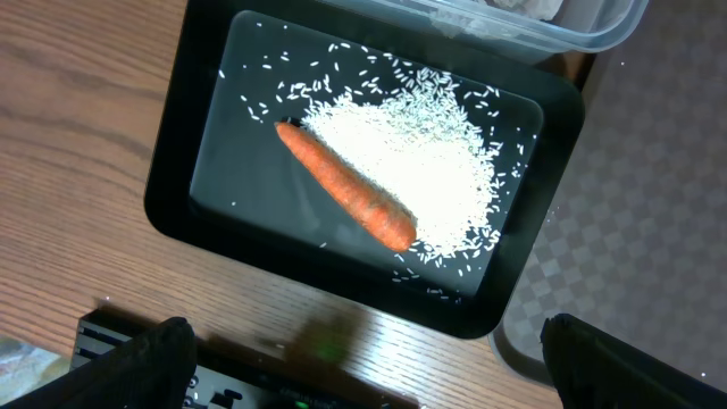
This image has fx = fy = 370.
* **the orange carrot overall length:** 13 cm.
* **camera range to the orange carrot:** 27 cm.
